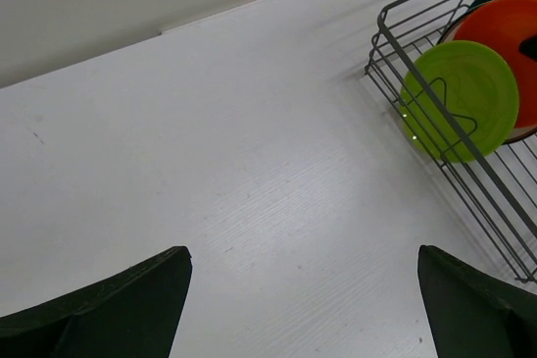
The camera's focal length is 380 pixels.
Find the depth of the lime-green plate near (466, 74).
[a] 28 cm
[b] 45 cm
b
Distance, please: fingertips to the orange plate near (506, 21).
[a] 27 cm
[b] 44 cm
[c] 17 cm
b
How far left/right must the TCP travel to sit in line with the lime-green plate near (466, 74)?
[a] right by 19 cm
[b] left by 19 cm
a
